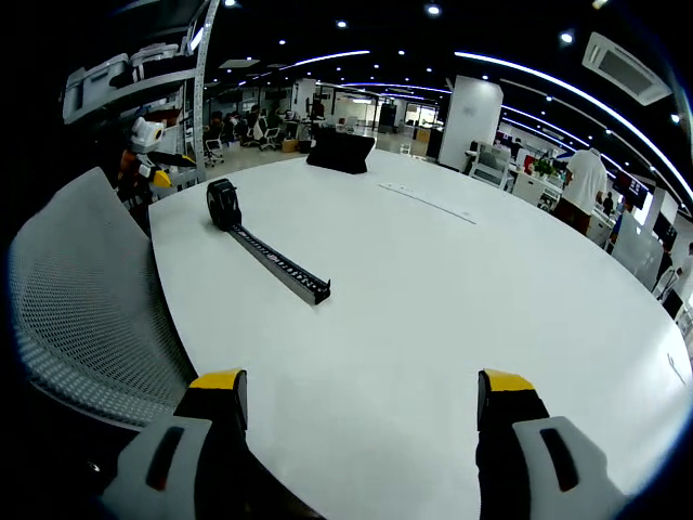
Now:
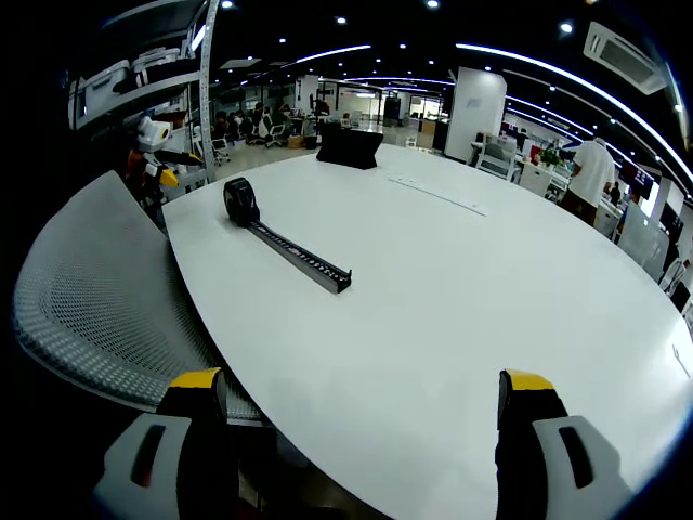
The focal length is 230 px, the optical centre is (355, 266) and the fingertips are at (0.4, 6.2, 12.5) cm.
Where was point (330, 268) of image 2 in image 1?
[309, 277]
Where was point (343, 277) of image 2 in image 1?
[322, 288]
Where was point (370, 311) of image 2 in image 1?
[350, 324]
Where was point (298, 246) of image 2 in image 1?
[277, 252]
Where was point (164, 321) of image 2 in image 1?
[138, 329]
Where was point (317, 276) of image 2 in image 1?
[295, 286]
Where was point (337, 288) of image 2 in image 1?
[315, 300]
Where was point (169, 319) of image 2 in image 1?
[146, 329]
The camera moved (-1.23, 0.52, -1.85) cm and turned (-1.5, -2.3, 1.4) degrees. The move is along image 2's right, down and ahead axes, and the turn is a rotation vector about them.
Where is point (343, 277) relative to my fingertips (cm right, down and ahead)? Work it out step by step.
Match in image 1: (322, 288)
Lens distortion: small
With the camera's turn undone = (322, 288) rotated by (1.5, 2.3, -1.4) degrees = (332, 283)
Parallax in x = 332 - 343 = -11 px
Pixels from centre = 332 - 355 = -23 px
Depth = (focal length · move right - pixels from centre · move ahead) / parallax = (230 · (-1.23) - (-23) · (-1.85)) / (-11) = (-282.9 - 42.55) / (-11) = -325.45 / (-11) = 29.6 cm
Right of the camera = (x - centre x) · depth / focal length = (343 - 355) · 29.6 / 230 = -1.5 cm
Down from the camera = (y - centre y) · depth / focal length = (277 - 266) · 29.6 / 230 = 1.4 cm
Offset = (right, down, depth) - fingertips = (-1.5, 1.4, 29.6) - (0.4, 6.2, 12.5) = (-1.9, -4.8, 17.1) cm
Between the fingers? no
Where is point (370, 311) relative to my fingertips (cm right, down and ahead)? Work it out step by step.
Match in image 1: (350, 324)
Lens distortion: small
With the camera's turn undone = (350, 324) rotated by (1.5, 2.3, -1.4) degrees = (361, 318)
Parallax in x = 361 - 370 = -9 px, too small to triangulate
Estimated depth ≈ 26.5 cm
Right of the camera = (x - centre x) · depth / focal length = (370 - 355) · 26.5 / 230 = 1.7 cm
Down from the camera = (y - centre y) · depth / focal length = (311 - 266) · 26.5 / 230 = 5.2 cm
Offset = (right, down, depth) - fingertips = (1.7, 5.2, 26.5) - (0.4, 6.2, 12.5) = (1.3, -1.0, 14.0) cm
Between the fingers? no
